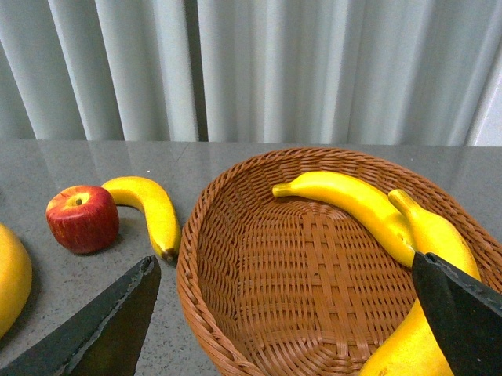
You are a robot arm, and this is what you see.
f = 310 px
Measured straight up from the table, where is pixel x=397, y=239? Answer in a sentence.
It's 3.6cm up.
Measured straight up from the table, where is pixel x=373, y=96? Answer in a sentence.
Its height is 8.6cm.
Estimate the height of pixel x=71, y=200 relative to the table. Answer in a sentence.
It's 5.6cm up.
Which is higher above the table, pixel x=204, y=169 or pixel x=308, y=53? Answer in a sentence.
It's pixel x=308, y=53.
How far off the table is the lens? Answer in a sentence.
The camera is at 22.2cm.
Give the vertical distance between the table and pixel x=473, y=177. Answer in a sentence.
It's 0.0cm up.
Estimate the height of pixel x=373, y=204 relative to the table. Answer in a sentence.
It's 4.7cm up.
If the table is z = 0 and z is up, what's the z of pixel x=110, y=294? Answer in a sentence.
It's 16.2cm up.
